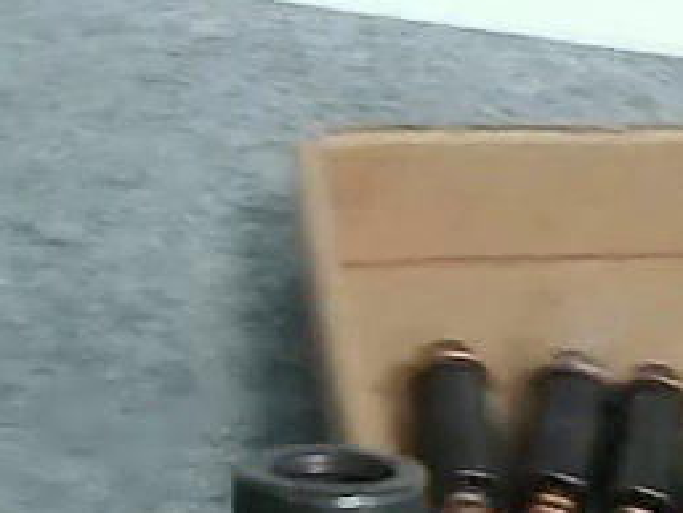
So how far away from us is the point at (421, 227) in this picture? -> 33.0 centimeters or so.
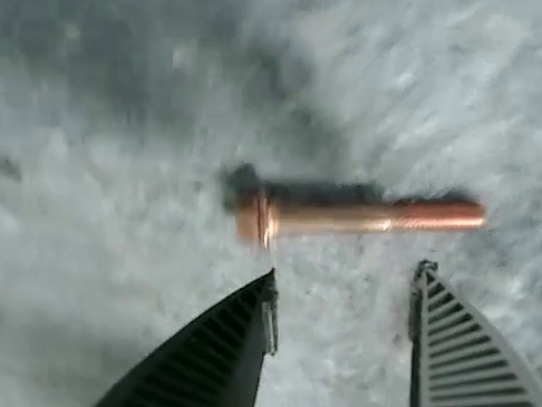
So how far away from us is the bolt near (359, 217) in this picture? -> 16.0 centimeters or so.
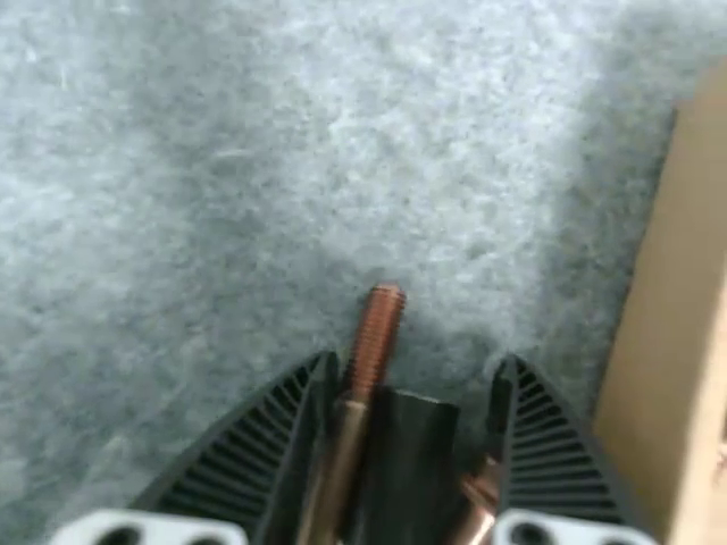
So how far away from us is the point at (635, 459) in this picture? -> 9.9 centimeters or so.
